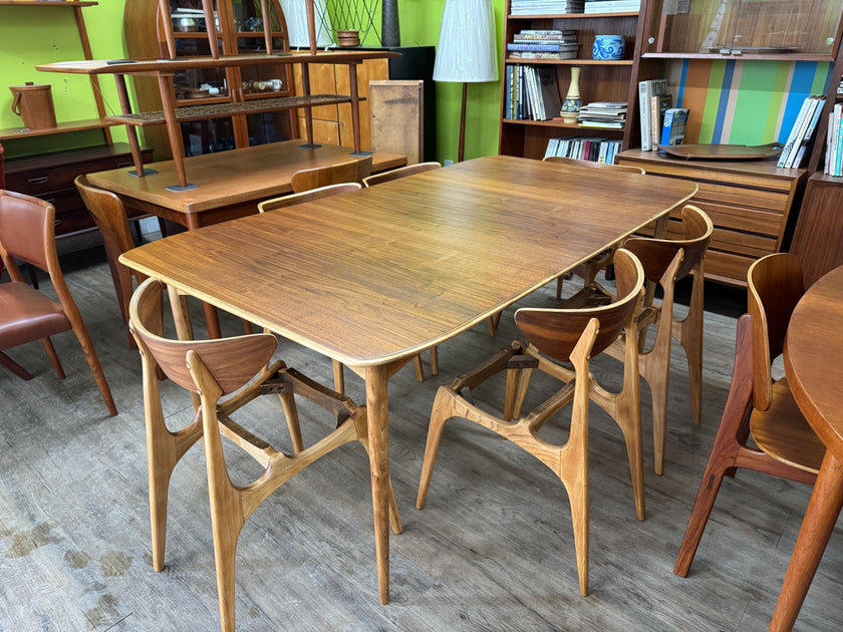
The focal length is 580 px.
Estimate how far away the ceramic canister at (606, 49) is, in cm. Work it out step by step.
Endpoints: (592, 47), (625, 47)
Real span: about 18.2 cm
Span in the image = 625 - 592 = 33 px
Distance = focal length * real span / span in the image = 580 * 18.2 / 33 = 319.9 cm
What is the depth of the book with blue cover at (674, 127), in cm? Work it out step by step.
Endpoints: (677, 108), (671, 145)
Real span: about 20.8 cm
Span in the image = sqrt((677 - 671)^2 + (145 - 108)^2) = 37 px
Distance = focal length * real span / span in the image = 580 * 20.8 / 37 = 326.1 cm
